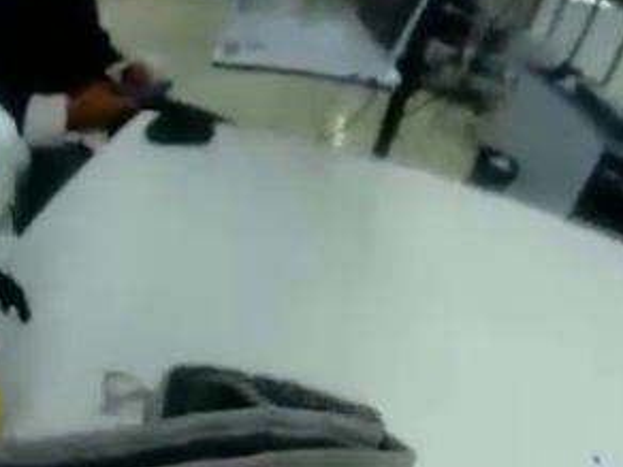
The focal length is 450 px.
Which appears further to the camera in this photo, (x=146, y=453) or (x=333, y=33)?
(x=333, y=33)

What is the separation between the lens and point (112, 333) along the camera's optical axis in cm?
33.1

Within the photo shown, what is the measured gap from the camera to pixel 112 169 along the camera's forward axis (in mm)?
520

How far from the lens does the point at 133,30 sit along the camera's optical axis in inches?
127.55

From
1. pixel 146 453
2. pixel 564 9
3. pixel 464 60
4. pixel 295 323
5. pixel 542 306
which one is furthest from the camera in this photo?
pixel 564 9

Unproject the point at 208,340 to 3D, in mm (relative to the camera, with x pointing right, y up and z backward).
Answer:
(-84, -83, -349)

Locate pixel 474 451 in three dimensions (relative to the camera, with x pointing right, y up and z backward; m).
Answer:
(0.129, -0.171, -0.312)

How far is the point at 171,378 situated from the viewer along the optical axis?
0.282 meters

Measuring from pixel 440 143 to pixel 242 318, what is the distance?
2712mm

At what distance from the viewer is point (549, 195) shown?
212.9 centimetres

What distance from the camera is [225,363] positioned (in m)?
0.334

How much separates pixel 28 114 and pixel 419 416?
823 mm

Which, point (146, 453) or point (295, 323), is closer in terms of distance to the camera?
point (146, 453)

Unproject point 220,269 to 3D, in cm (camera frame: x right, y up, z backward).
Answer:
(-8.5, -3.3, -41.8)

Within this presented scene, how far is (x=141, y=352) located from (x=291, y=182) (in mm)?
313

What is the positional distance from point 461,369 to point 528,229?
354 millimetres

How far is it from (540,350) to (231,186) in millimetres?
399

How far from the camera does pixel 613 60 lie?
375.2 centimetres

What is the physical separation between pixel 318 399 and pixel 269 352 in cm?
7.5

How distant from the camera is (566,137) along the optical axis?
6.641 ft

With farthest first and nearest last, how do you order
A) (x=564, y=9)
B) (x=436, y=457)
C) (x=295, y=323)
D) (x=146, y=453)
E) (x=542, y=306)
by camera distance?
(x=564, y=9)
(x=542, y=306)
(x=295, y=323)
(x=436, y=457)
(x=146, y=453)

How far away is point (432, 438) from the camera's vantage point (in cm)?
31.5

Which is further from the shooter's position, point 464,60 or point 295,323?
point 464,60
